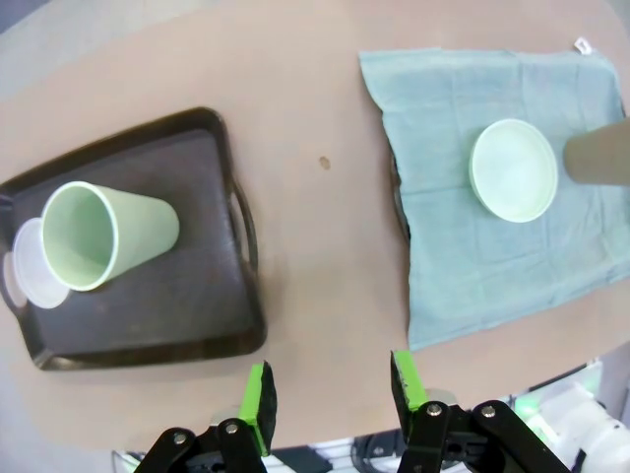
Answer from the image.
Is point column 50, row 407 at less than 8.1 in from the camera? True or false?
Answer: False
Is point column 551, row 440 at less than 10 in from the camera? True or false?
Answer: False
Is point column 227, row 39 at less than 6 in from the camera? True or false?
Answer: False
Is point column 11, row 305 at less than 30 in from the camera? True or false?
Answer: True
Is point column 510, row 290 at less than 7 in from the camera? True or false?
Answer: False
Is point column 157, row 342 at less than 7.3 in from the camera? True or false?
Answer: False
